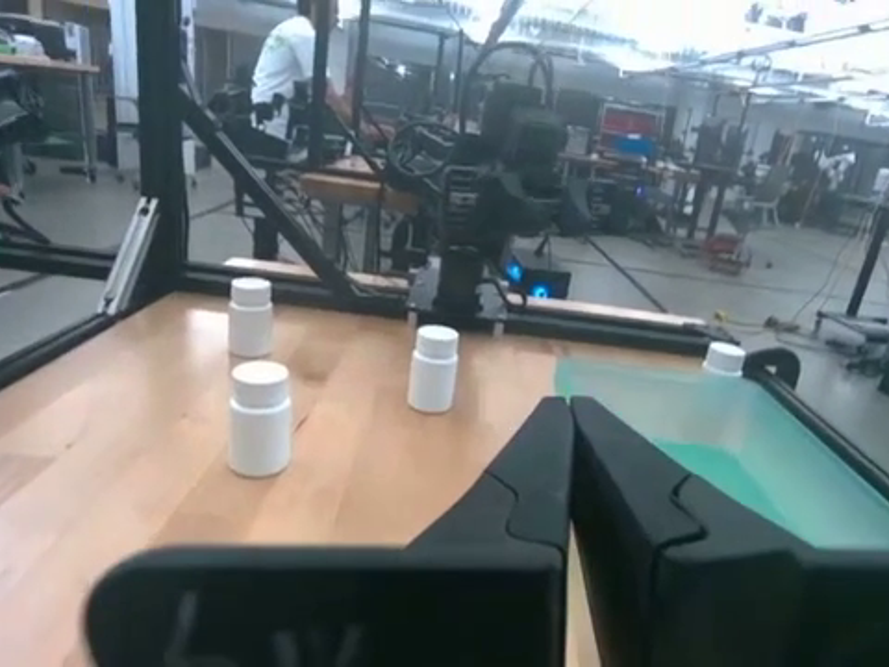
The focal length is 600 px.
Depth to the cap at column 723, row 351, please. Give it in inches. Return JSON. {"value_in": 22.4}
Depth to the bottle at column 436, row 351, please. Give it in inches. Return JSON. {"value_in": 19.8}
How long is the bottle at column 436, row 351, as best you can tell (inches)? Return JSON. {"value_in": 2.9}
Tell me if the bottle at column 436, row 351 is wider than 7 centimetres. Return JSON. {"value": false}
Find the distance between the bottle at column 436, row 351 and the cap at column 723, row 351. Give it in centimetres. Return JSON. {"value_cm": 27.3}
